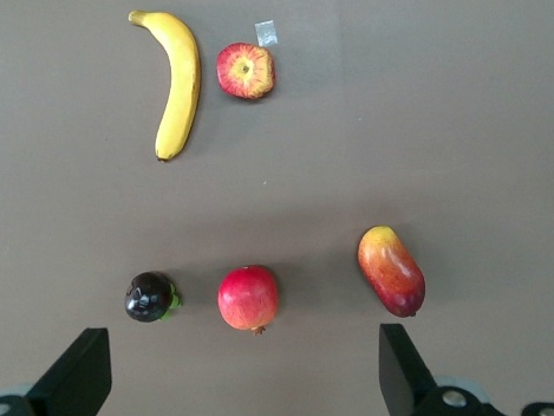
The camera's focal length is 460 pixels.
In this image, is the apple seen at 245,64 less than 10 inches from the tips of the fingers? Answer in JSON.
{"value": false}
